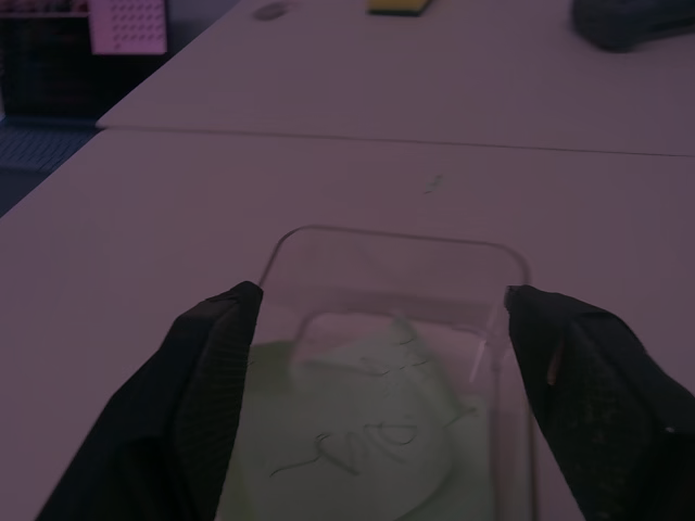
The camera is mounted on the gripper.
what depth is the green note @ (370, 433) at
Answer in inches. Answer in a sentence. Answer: The depth is 6.4 in.
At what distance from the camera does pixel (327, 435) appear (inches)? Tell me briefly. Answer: About 6.5 in from the camera.
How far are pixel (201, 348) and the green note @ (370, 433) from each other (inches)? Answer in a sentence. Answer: The distance is about 4.5 in.
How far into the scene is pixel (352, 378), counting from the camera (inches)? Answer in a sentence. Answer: The camera is 7.1 in from pixel (352, 378).
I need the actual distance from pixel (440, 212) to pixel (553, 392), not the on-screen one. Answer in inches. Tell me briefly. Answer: Straight line: 7.4 in.
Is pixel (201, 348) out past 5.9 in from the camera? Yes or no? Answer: No.
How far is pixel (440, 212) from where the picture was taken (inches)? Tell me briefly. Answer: About 10.1 in from the camera.
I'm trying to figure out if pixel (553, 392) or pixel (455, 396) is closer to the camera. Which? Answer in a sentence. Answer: Pixel (553, 392) is the nearer one.
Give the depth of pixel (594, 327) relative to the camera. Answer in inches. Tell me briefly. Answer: Somewhere near 2.8 in.
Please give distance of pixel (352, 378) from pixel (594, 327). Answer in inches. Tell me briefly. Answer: Around 4.8 in.
